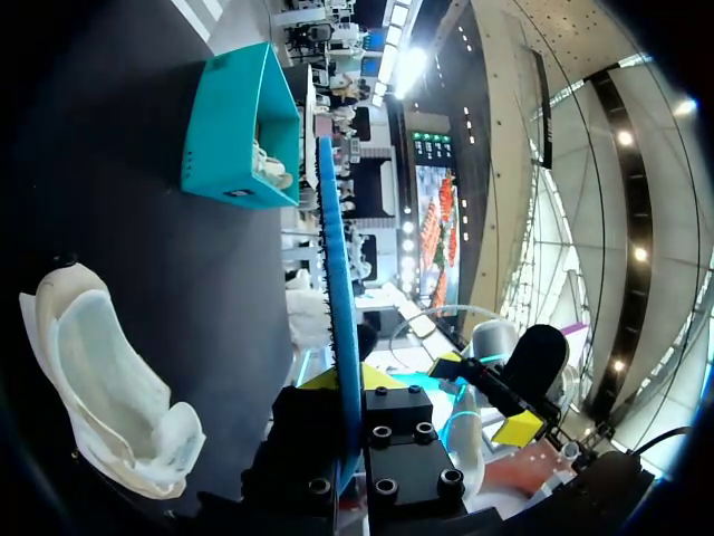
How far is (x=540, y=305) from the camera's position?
13.469ft

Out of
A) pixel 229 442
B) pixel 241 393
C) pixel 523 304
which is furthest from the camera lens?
pixel 523 304

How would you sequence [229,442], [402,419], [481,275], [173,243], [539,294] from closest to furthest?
[402,419] → [173,243] → [229,442] → [539,294] → [481,275]

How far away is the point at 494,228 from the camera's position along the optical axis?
4.81 metres

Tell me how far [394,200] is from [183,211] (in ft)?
21.92

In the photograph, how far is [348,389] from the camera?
7.0 centimetres

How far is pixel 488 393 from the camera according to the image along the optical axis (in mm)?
205

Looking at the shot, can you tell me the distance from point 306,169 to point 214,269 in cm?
168.5

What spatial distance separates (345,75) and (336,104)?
80.8 cm

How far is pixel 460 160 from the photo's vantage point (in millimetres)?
5610

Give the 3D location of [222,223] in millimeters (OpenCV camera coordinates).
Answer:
(-291, -110, 455)

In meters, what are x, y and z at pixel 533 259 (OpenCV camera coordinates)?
(4.109, -0.323, 4.268)

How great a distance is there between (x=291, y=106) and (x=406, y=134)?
6.59 metres

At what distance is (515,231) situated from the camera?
14.851 feet

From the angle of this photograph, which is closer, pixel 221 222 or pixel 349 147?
pixel 221 222

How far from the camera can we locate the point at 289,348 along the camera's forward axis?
988mm

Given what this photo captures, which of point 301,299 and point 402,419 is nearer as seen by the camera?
point 402,419

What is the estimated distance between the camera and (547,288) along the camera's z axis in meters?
3.91

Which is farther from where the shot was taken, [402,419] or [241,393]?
[241,393]

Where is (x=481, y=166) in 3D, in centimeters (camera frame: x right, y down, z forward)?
(317.1, -266.6, 485.2)

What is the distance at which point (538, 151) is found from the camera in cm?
328.8

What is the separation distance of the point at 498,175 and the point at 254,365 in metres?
5.74

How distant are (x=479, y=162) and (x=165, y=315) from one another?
21.103 feet
